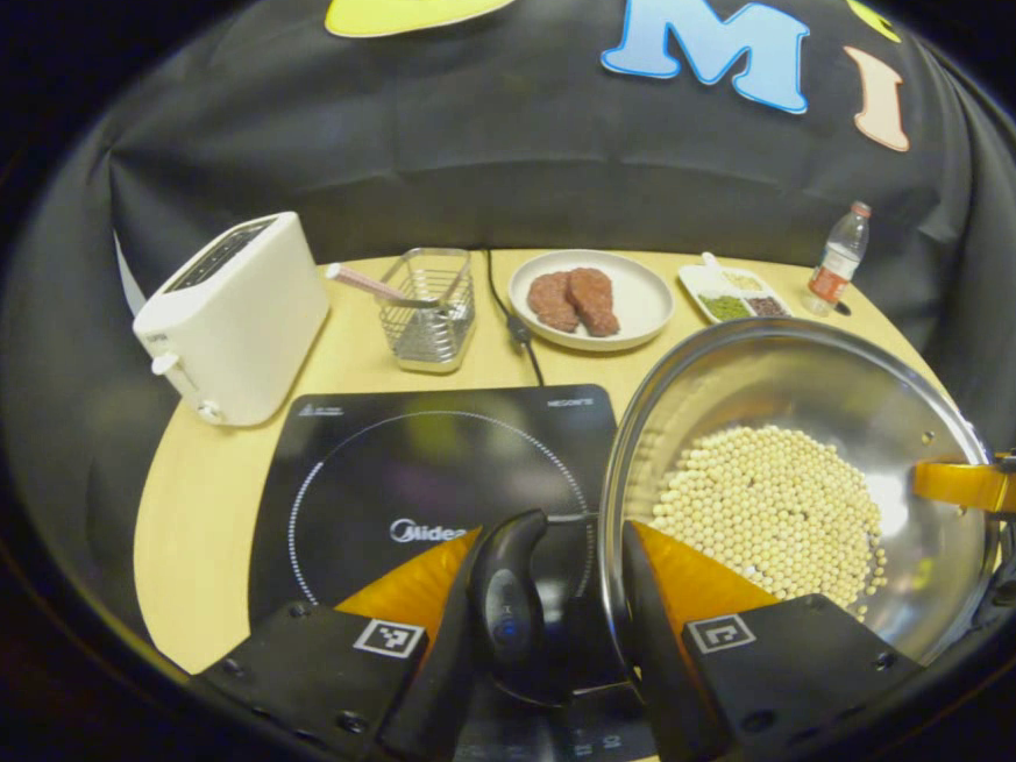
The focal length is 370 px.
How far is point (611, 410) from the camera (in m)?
0.292
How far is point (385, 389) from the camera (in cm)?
36.1
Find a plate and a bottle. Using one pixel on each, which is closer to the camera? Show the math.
Plate: pixel (639, 290), depth ≈ 49.5 cm
Bottle: pixel (831, 278), depth ≈ 43.9 cm
Comparison: 43.9 < 49.5
Closer: bottle
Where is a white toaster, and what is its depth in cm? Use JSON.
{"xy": [231, 327], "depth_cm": 23.4}
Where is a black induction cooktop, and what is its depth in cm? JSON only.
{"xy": [402, 467], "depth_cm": 24.2}
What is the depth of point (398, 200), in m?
0.482
